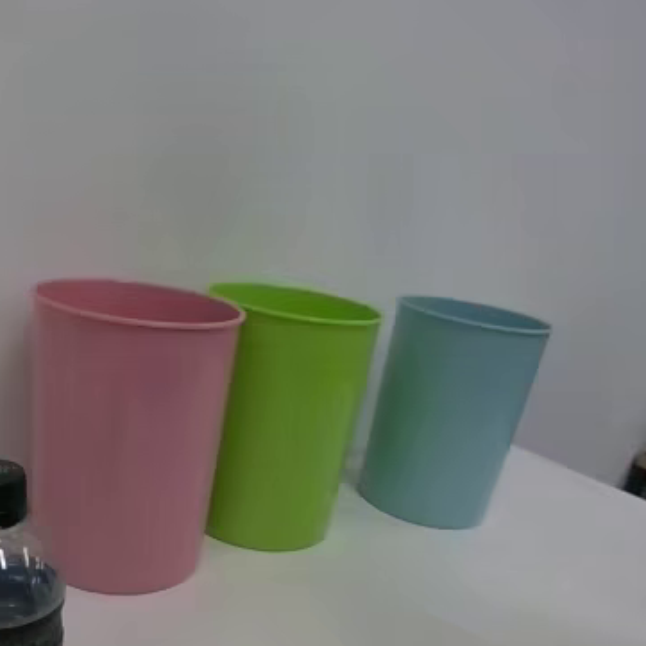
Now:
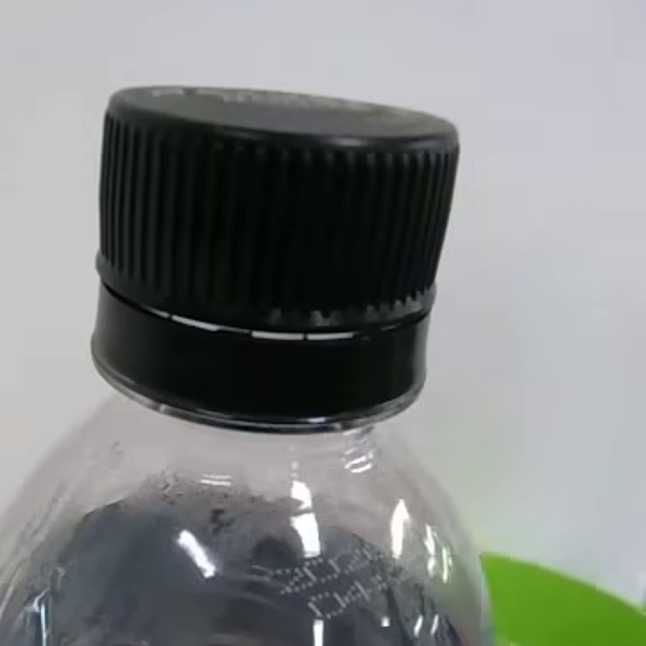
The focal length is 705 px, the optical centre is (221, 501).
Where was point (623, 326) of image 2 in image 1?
[358, 103]
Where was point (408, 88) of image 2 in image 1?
out of view
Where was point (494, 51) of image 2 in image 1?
out of view
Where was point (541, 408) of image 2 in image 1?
[300, 168]
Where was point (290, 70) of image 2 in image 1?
out of view
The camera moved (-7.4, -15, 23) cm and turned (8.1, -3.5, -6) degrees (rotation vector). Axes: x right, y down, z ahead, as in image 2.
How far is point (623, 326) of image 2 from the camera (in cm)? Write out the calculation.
In image 1: (358, 103)
Lens distortion: small
Without the rotation = (358, 103) rotated by (-8.1, 3.5, 6) degrees = (427, 238)
Parallax in x = 427 - 623 = -196 px
Pixels from centre = 427 - 221 = 206 px
Depth = (focal length * move right - pixels from centre * move ahead) / parallax = (705 * (-7.4) - 206 * 23) / (-196) = (-5217 - 4738) / (-196) = -9955 / (-196) = 50.8 cm
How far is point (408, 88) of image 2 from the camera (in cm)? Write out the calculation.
In image 1: out of view, so can't triangulate
Depth by eye ~ 35.7 cm
